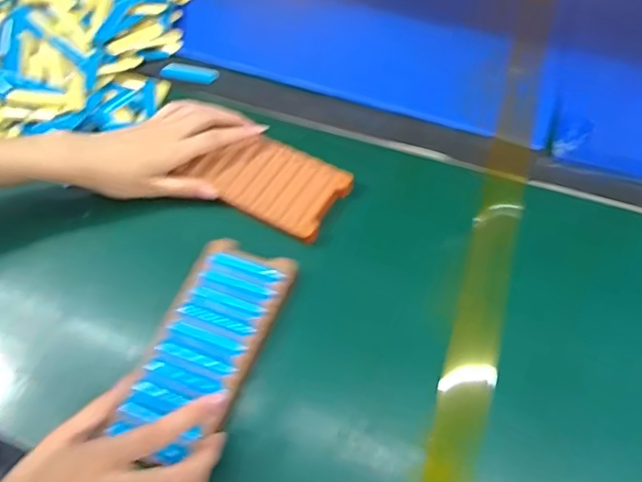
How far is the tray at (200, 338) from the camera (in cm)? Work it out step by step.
Edges: (255, 255), (144, 463)
True span ≈ 18.2 cm
Apparent span = √((255 − 144)² + (463 − 255)²) = 236 px
Focal length ≈ 530 px
Distance = focal length × true span ÷ apparent span = 530 × 18.2 ÷ 236 = 40.9 cm
